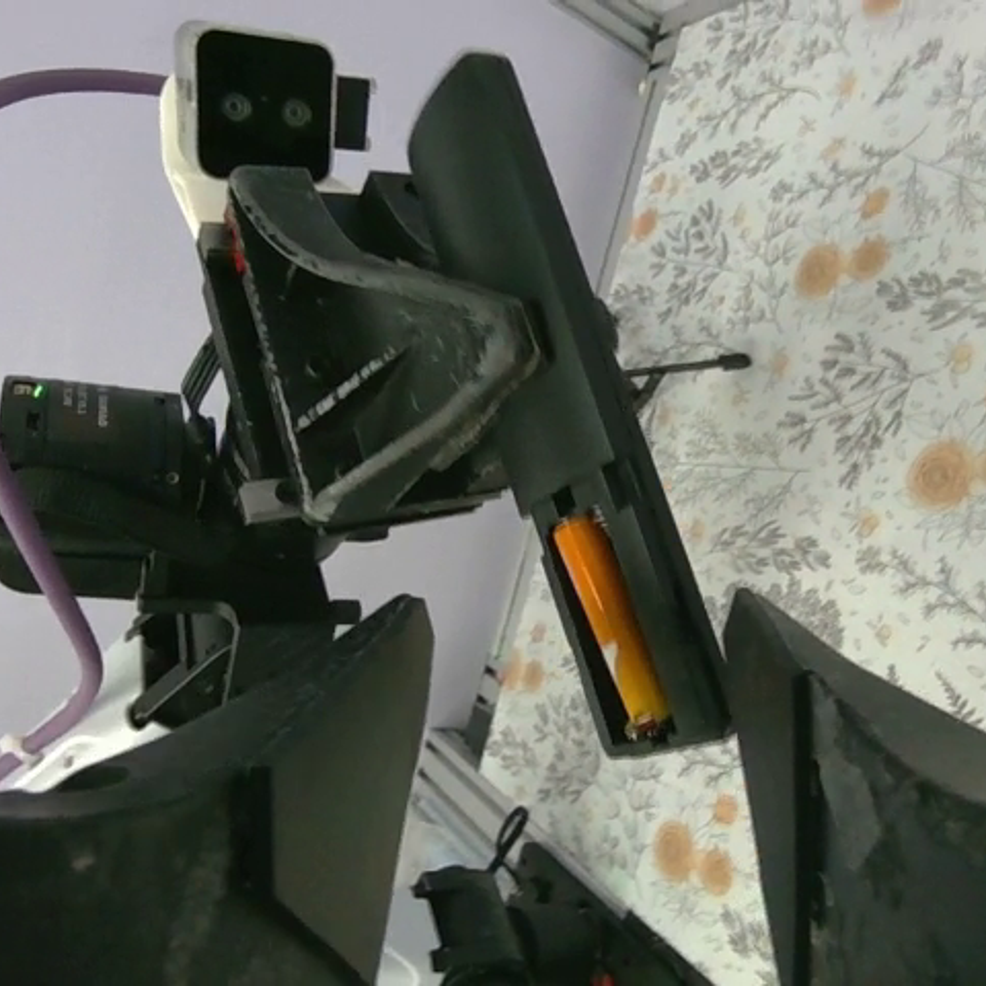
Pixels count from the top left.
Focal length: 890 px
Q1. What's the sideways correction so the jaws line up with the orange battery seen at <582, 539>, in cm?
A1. Close to 0.1 centimeters to the right.

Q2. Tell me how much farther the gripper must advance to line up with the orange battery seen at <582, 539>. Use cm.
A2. Approximately 2.6 centimeters.

